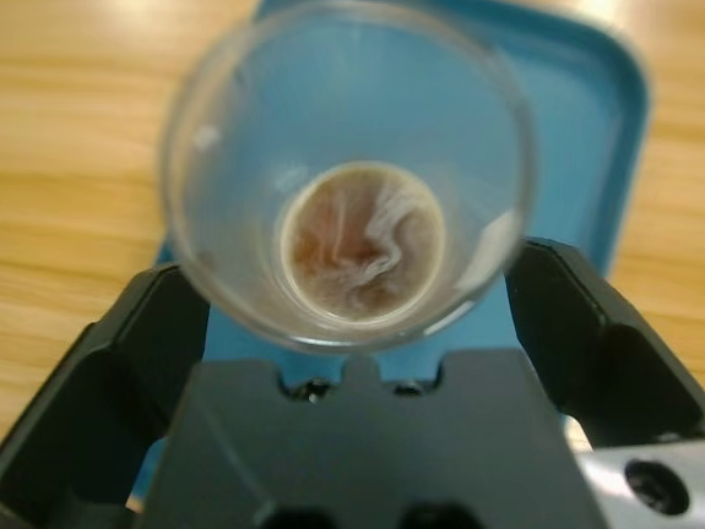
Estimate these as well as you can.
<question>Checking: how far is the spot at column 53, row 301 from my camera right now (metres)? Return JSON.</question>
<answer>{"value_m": 0.161}</answer>
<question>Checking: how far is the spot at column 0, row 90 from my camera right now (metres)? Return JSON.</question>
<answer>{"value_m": 0.183}</answer>
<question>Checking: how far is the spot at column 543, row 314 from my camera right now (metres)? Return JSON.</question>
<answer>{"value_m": 0.090}</answer>
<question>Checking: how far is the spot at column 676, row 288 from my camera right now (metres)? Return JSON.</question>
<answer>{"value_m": 0.145}</answer>
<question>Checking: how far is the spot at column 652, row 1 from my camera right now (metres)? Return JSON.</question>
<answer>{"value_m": 0.165}</answer>
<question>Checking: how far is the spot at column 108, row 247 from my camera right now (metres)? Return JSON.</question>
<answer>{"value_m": 0.164}</answer>
